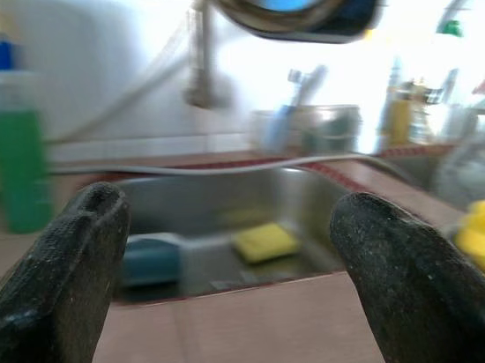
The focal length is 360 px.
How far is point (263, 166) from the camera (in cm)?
63.3
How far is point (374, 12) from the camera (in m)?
0.647
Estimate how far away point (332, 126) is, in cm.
62.2
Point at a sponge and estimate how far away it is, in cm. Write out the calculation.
Location: (264, 240)
Edge pixels: (235, 251), (295, 234)
Size in pixels = sqrt((295 - 235)^2 + (251 - 234)^2) = 62 px
Real size: about 11.7 cm
Depth = focal length * real size / size in pixels = 360 * 11.7 / 62 = 67.9 cm
